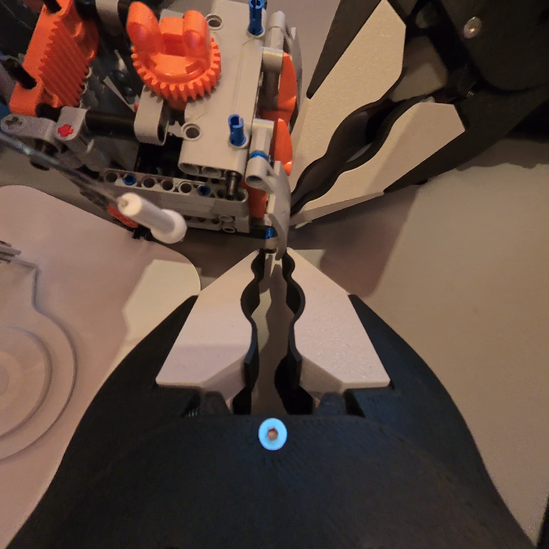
In this photo, of the spot at pixel 533,125 and the spot at pixel 361,198, the more distant one is the spot at pixel 533,125.
The spot at pixel 361,198 and the spot at pixel 533,125 sit about 23.0 centimeters from each other.
In this image, the depth of the spot at pixel 256,233 is roughly 16.2 centimeters.
Seen from the camera, the spot at pixel 544,350 lies at a depth of 17.8 centimeters.
The spot at pixel 174,124 appears at a camera distance of 8.8 centimeters.
Measured point to point, the spot at pixel 174,124 and the spot at pixel 256,233 are 8.4 centimeters apart.
The distance of the spot at pixel 532,188 from the spot at pixel 416,5 is about 21.1 centimeters.
Seen from the camera, the spot at pixel 416,5 lies at a depth of 9.3 centimeters.
